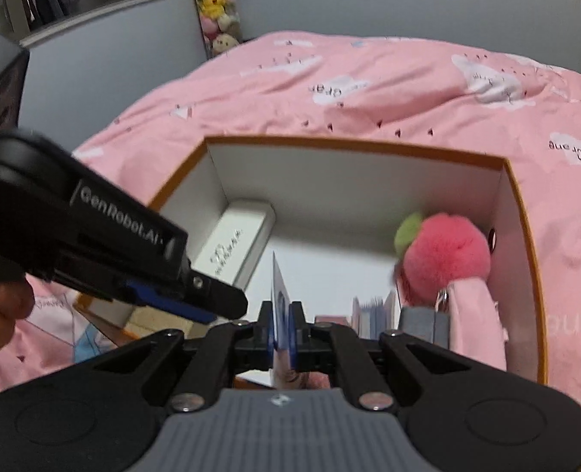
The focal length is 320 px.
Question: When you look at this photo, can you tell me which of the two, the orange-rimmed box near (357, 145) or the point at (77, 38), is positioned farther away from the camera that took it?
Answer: The farther one is the point at (77, 38).

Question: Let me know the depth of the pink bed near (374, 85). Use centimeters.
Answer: 53.2 cm or so.

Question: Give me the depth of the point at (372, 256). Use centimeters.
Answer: Looks like 32.8 cm.

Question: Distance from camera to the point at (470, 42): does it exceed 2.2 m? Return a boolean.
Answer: False

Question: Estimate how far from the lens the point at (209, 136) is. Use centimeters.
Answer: About 31.9 cm.

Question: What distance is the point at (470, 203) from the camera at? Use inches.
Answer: 10.5 in.

